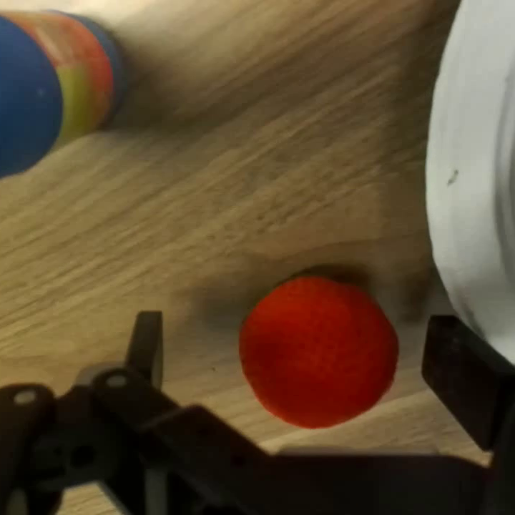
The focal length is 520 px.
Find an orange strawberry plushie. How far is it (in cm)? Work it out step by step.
Location: (318, 335)
Edges: (251, 388), (384, 313)
Apparent size = √((384 − 251)² + (388 − 313)²) = 153 px
True size ≈ 4.2 cm
Distance = focal length × true size ÷ apparent size = 520 × 4.2 ÷ 153 = 14.3 cm
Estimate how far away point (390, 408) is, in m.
0.189
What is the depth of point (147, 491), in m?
0.101
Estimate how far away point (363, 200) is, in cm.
15.9
